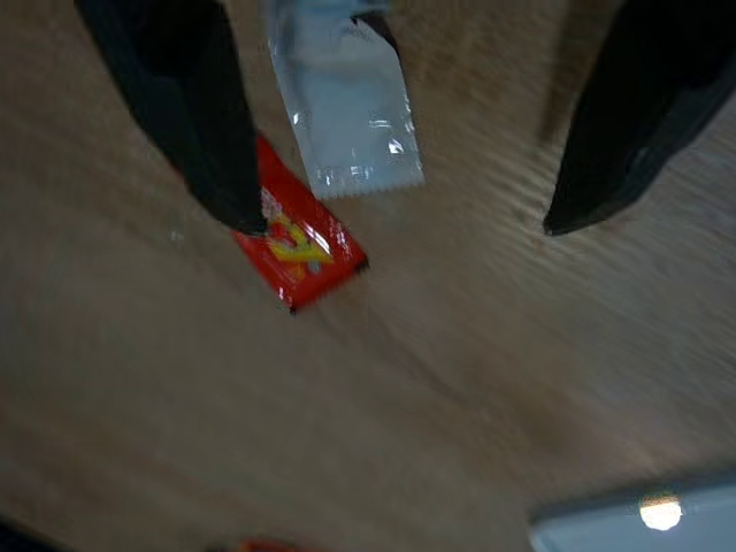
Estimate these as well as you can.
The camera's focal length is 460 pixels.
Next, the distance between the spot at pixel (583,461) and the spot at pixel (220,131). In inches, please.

8.2 inches

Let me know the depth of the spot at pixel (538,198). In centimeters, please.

14.6 centimeters

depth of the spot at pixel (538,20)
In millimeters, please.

119 millimeters

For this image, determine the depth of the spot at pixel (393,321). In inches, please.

7.5 inches

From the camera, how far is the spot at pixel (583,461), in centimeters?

20.5 centimeters

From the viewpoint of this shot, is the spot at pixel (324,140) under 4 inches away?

no

